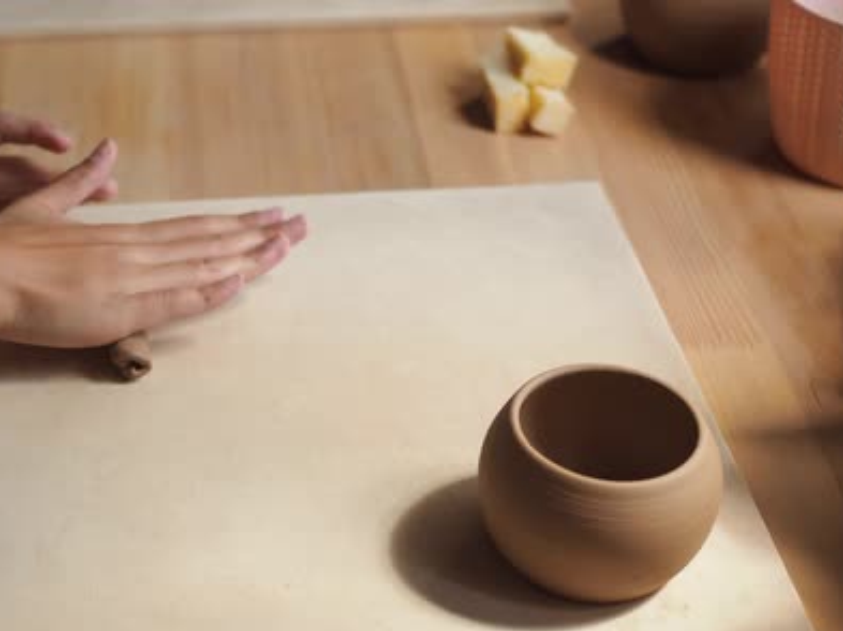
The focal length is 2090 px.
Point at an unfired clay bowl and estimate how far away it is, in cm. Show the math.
Location: (599, 481)
Edge pixels: (485, 445), (715, 518)
Size in pixels = √((715 - 485)² + (518 - 445)²) = 241 px
Physical size ≈ 10.8 cm
Distance from the camera = focal length · physical size / size in pixels = 2090 · 10.8 / 241 = 93.7 cm
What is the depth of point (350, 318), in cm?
112.2
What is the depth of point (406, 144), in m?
1.293
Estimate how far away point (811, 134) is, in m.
1.229
